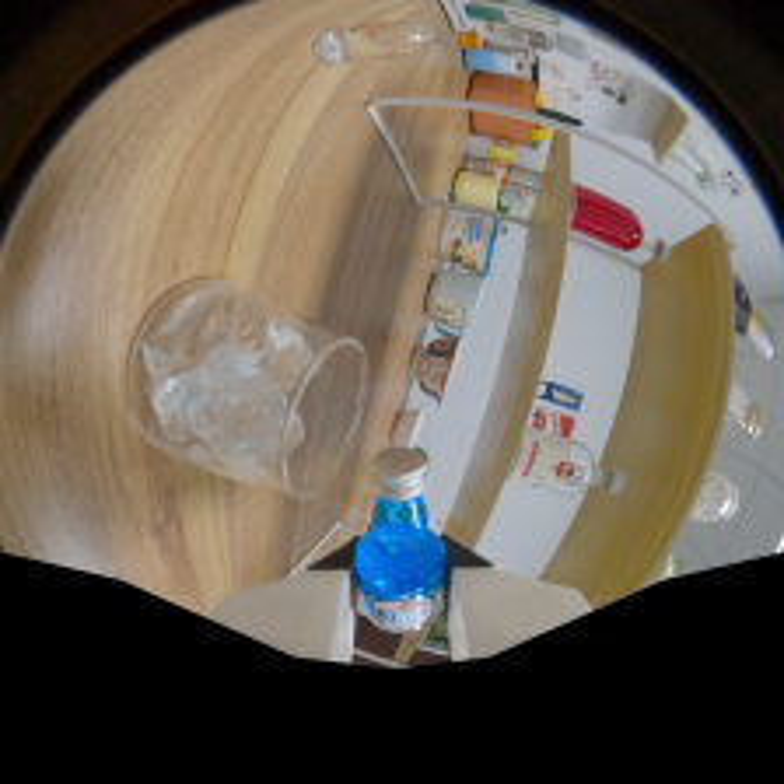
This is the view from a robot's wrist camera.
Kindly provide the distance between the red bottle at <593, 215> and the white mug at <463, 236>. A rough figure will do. 39 centimeters
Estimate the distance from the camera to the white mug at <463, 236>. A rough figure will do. 50 centimeters
